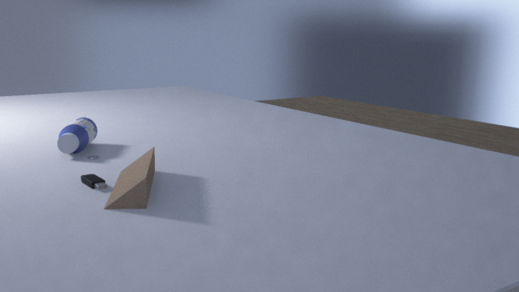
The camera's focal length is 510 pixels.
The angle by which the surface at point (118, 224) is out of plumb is 90°.
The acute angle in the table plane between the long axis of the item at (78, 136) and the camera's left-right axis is 84°.
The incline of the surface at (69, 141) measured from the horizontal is 89°.
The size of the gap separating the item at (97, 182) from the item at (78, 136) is 0.119 metres.
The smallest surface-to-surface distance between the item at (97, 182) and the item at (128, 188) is 0.007 metres.
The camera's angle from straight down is 77°.
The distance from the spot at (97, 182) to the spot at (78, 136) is 0.176 metres.
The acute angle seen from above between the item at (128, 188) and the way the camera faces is 8°.
